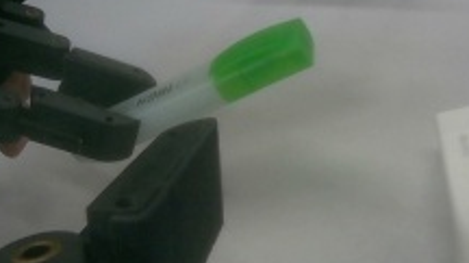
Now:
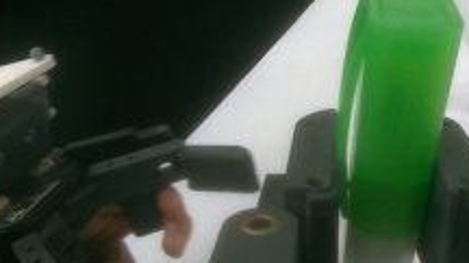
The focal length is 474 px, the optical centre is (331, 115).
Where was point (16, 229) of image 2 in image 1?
moved
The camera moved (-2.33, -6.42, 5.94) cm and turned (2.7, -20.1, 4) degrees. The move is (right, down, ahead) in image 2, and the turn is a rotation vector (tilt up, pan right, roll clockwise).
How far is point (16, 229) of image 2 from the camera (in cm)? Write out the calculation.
Same point in image 1: it moved, so can't triangulate
Depth ≈ 20.1 cm
